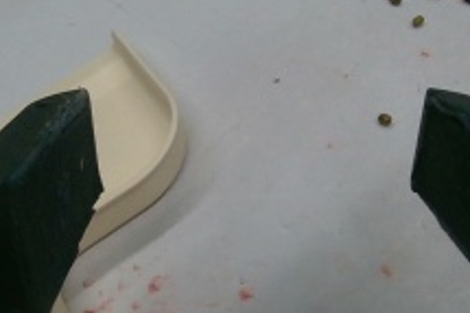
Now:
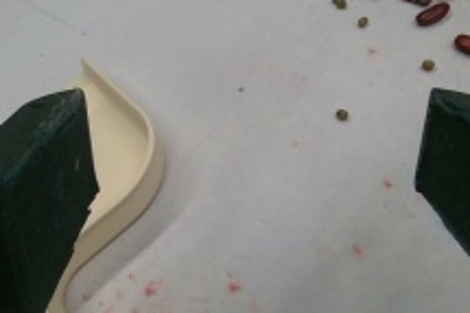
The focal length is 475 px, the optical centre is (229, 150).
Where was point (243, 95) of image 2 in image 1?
[278, 87]
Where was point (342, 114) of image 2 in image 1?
[384, 119]
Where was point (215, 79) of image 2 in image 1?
[250, 67]
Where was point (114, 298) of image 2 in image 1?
[115, 289]
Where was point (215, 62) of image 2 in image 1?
[252, 49]
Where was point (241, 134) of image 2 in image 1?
[271, 129]
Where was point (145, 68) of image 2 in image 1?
[177, 48]
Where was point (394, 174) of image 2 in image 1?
hidden
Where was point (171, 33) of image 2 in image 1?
[209, 15]
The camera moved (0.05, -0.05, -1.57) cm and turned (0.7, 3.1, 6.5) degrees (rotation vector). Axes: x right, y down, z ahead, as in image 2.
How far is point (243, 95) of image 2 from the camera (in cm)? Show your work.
Same point in image 1: (278, 87)
Lens distortion: small
With the camera's turn undone = (278, 87) rotated by (-0.7, -3.1, -6.5) degrees = (245, 89)
Parallax in y = 89 - 95 = -6 px, too small to triangulate
Depth ≈ 22.3 cm
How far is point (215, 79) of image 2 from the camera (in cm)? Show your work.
Same point in image 1: (250, 67)
Lens distortion: small
With the camera's turn undone = (250, 67) rotated by (-0.7, -3.1, -6.5) degrees = (215, 73)
Parallax in y = 73 - 79 = -6 px, too small to triangulate
Depth ≈ 23.4 cm
